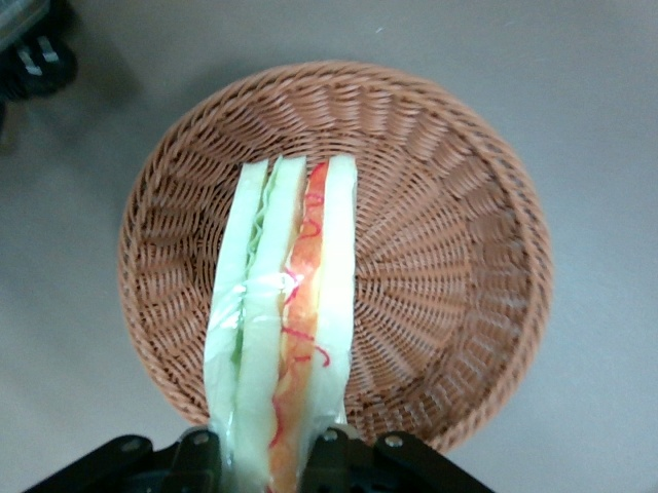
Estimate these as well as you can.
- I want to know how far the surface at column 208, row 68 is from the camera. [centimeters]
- Around 29.7 cm.
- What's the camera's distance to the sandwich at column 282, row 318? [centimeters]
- Around 12.2 cm.
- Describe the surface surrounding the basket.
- It is a plain, smooth-looking light grey surface.
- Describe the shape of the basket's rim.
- Round
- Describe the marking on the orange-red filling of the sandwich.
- A thin, wavy red line zigzags along it.
